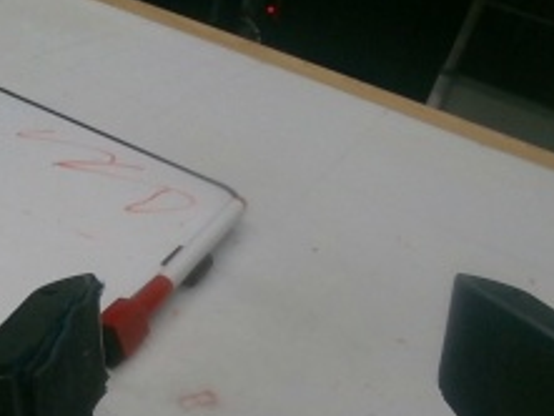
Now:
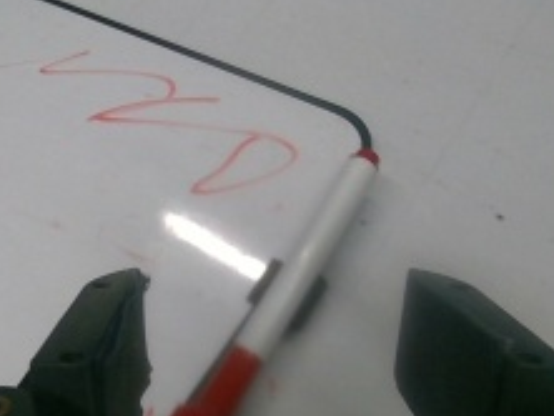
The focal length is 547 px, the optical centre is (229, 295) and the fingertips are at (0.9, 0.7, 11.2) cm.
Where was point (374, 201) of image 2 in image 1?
[240, 232]
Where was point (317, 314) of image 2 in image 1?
[204, 279]
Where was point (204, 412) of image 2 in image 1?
[136, 304]
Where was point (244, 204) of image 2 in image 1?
[159, 219]
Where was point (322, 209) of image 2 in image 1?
[210, 224]
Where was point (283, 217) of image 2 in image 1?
[184, 229]
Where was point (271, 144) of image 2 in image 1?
[178, 194]
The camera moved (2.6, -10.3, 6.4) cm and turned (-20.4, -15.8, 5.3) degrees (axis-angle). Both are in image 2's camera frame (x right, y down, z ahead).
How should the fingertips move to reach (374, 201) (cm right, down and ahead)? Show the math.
Match in image 1: (240, 232)
Lens distortion: small
Corrected for the turn = (240, 232) rotated by (20.4, 15.8, -5.3) degrees = (391, -2)
Parallax in y = -2 − 201 = -203 px
Pixels from centre = -2 − 295 = -297 px
Depth = (focal length × move down − pixels from centre × move ahead) ÷ parallax = (547 × (-10.3) − (-297) × 6.4) ÷ (-203) = (-5634.1 − (-1900.8)) ÷ (-203) = -3733.3 ÷ (-203) = 18.4 cm
Right of the camera = (x − centre x) × depth ÷ focal length = (374 − 229) × 18.4 ÷ 547 = 4.9 cm
Down from the camera = (y − centre y) × depth ÷ focal length = (201 − 295) × 18.4 ÷ 547 = -3.2 cm
From the fingertips = (right, down, depth) − fingertips = (4.9, -3.2, 18.4) − (0.9, 0.7, 11.2) = (4.0, -3.9, 7.2) cm
Between the fingers? no
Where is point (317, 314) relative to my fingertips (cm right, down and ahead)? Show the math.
Match in image 1: (204, 279)
Lens distortion: small
Corrected for the turn = (204, 279) rotated by (20.4, 15.8, -5.3) degrees = (351, 64)
Parallax in y = 64 − 314 = -250 px
Pixels from centre = 64 − 295 = -231 px
Depth = (focal length × move down − pixels from centre × move ahead) ÷ parallax = (547 × (-10.3) − (-231) × 6.4) ÷ (-250) = (-5634.1 − (-1478.4)) ÷ (-250) = -4155.7 ÷ (-250) = 16.6 cm
Right of the camera = (x − centre x) × depth ÷ focal length = (317 − 229) × 16.6 ÷ 547 = 2.7 cm
Down from the camera = (y − centre y) × depth ÷ focal length = (314 − 295) × 16.6 ÷ 547 = 0.6 cm
From the fingertips = (right, down, depth) − fingertips = (2.7, 0.6, 16.6) − (0.9, 0.7, 11.2) = (1.8, -0.1, 5.4) cm
Between the fingers? no
